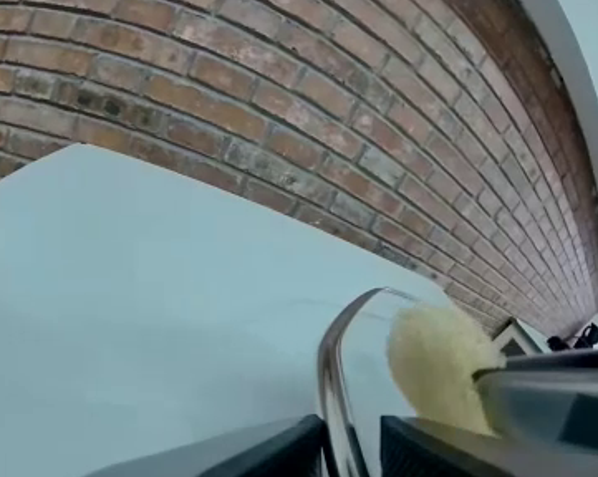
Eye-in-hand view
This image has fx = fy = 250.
- I'd like to know which is nearer the camera: pixel 517,390 or pixel 121,264.
- pixel 517,390
- I'd like to know which is nearer the camera: pixel 443,232 or pixel 532,348.
- pixel 443,232
- I'd like to know which is nearer the camera: pixel 178,292 or pixel 411,214.
- pixel 178,292
